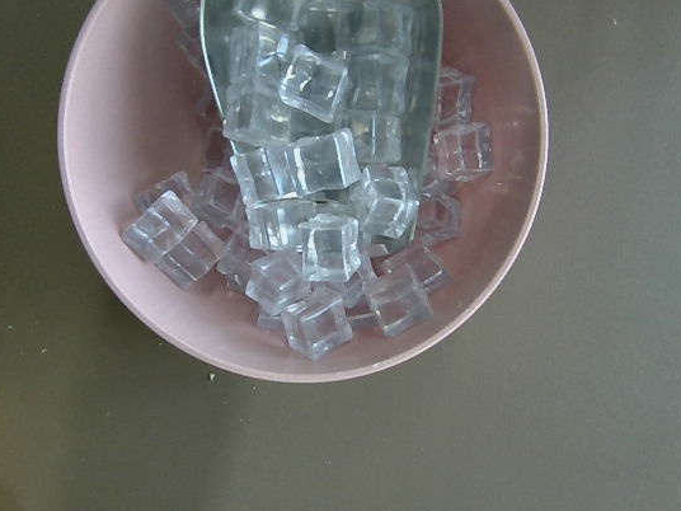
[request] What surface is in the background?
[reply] A plain grey-brown surface.
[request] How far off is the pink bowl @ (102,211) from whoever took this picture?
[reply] 25.7 cm.
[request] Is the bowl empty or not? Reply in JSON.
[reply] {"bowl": "not empty"}
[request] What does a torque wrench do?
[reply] It tightens a bolt or nut to a set amount of torque.
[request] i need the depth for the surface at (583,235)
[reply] 34.0 cm.
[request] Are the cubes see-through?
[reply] Yes, they're clear.
